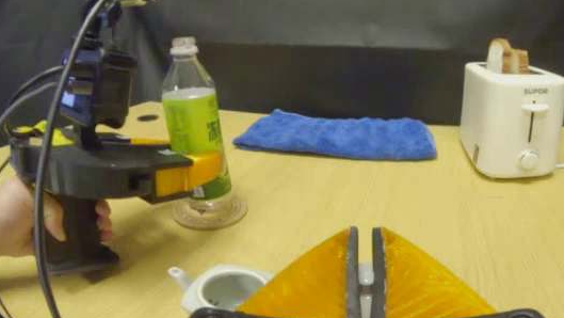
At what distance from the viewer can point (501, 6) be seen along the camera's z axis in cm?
46.1

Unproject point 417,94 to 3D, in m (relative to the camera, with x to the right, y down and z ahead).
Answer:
(0.272, -0.143, 0.632)

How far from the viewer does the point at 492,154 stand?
1.322ft

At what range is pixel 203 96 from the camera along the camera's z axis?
326 mm

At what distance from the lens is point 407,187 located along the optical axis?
0.44m

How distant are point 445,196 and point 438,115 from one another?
0.30m

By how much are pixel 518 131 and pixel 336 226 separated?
10.75 inches

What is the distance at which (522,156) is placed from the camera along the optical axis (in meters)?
0.37

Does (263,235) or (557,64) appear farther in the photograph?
(557,64)

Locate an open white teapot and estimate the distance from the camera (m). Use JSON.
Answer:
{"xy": [216, 286], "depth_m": 0.213}

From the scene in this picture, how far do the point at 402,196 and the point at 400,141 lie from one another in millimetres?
175

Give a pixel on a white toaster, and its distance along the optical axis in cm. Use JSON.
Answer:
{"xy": [513, 117], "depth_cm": 36.1}

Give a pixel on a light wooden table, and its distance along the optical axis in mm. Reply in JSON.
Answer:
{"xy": [540, 255], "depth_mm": 250}

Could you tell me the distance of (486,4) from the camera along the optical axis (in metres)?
0.47

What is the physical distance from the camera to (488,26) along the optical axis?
0.49 metres

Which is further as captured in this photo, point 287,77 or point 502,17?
point 287,77

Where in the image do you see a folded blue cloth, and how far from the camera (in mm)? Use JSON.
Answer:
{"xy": [336, 136], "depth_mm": 610}

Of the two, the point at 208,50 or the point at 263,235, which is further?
the point at 208,50

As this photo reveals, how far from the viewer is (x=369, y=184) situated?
463 mm

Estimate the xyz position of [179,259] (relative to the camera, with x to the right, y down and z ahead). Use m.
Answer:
(-0.110, 0.121, 0.331)
